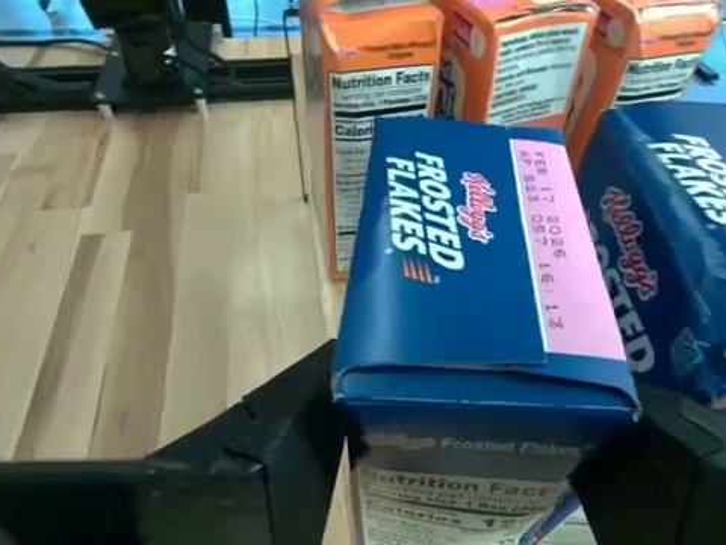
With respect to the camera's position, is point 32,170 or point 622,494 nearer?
point 622,494

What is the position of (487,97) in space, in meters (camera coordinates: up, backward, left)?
(0.062, -0.171, -0.044)

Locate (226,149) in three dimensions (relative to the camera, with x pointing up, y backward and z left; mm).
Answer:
(138, -562, 151)

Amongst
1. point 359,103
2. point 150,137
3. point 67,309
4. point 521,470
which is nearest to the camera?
point 521,470

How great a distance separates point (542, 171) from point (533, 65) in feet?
0.317

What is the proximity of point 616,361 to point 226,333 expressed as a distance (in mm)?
360

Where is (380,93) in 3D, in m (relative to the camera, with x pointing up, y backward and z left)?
(0.060, -0.165, -0.006)

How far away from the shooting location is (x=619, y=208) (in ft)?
0.347

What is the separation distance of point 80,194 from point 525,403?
542 mm

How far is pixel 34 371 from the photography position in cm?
37.4

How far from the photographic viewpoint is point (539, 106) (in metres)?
0.183

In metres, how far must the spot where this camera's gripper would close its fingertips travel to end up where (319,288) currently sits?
0.325

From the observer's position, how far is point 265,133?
584mm

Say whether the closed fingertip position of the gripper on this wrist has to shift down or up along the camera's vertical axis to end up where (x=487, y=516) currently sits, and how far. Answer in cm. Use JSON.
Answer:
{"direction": "down", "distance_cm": 3.1}

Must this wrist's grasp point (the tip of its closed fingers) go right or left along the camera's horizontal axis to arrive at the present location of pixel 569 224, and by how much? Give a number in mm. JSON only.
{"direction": "right", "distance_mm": 17}

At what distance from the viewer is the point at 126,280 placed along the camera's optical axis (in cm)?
43.3

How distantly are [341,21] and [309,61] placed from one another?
58mm

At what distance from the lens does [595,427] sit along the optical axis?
0.069 meters

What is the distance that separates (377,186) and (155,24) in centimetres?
58.4

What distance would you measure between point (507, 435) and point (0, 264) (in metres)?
0.499

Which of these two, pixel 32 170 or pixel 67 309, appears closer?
pixel 67 309

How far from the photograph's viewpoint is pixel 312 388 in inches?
3.17

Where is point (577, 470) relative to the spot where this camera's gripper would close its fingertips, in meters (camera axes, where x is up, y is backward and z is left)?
(-0.015, 0.028, -0.016)

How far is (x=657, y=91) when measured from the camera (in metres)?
0.182

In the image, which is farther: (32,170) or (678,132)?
(32,170)

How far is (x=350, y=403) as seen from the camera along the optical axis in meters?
0.069

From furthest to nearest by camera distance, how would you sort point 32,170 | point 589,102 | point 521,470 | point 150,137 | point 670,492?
point 150,137 → point 32,170 → point 589,102 → point 521,470 → point 670,492
